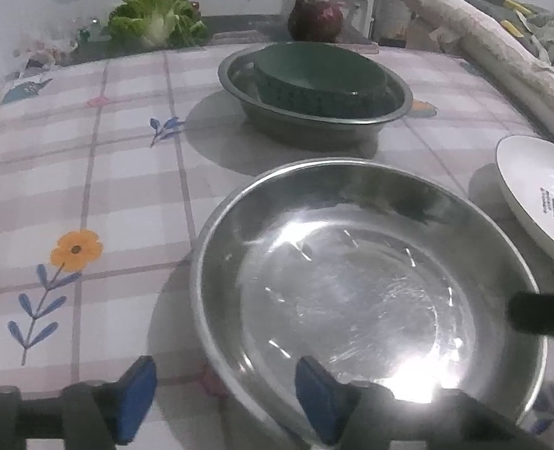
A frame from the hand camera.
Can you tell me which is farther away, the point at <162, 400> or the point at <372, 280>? the point at <372, 280>
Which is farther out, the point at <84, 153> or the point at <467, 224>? the point at <84, 153>
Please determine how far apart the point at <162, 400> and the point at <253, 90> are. 25.6 cm
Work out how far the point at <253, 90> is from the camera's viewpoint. 33.5 cm
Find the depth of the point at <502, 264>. 22.1 cm
